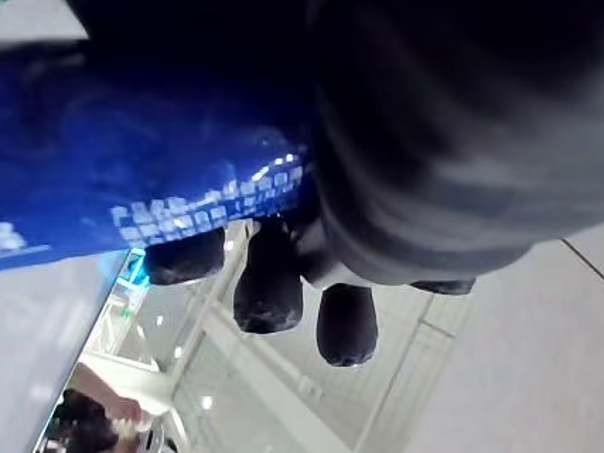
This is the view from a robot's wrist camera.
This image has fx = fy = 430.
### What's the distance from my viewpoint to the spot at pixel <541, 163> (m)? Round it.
Approx. 0.07 metres.

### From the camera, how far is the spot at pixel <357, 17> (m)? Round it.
Approx. 0.06 metres.

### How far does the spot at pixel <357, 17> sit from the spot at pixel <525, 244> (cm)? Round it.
Approx. 5 centimetres.

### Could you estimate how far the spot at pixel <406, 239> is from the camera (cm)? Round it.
Approx. 8 centimetres.

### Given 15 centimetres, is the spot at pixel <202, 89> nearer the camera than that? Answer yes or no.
Yes.

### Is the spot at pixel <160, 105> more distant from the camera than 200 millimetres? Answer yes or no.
No.

